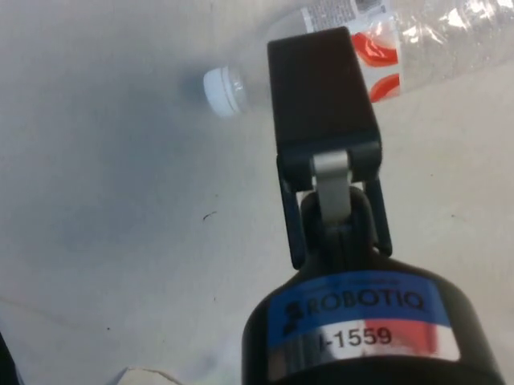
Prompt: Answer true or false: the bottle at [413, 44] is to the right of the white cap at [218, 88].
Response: True

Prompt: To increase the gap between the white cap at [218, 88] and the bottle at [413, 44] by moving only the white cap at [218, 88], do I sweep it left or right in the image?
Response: Left

